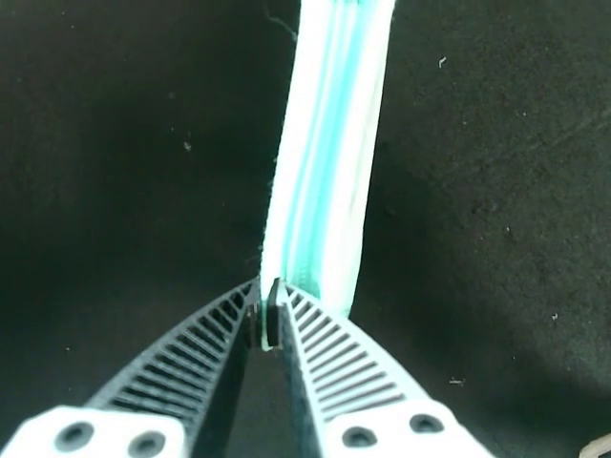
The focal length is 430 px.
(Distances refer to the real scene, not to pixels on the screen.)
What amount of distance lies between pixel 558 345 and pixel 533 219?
0.080 m

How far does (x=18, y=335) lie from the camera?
0.280 meters

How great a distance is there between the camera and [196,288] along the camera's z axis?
0.277 m

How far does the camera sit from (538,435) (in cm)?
27.1

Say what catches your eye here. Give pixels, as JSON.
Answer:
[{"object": "pouch", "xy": [329, 142]}]

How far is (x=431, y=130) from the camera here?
278mm

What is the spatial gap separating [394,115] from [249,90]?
94 mm

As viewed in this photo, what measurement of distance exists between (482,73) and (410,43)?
5.0cm

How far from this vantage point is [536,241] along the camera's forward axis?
10.78 inches

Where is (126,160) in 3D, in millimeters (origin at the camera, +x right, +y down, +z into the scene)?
(-108, -40, 279)

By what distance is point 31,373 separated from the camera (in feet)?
0.918

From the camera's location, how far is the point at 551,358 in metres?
0.272

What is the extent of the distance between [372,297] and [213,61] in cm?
18.1

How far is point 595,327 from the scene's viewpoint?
0.890 ft

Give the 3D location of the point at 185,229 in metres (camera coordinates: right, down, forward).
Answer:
(-0.070, 0.004, 0.278)
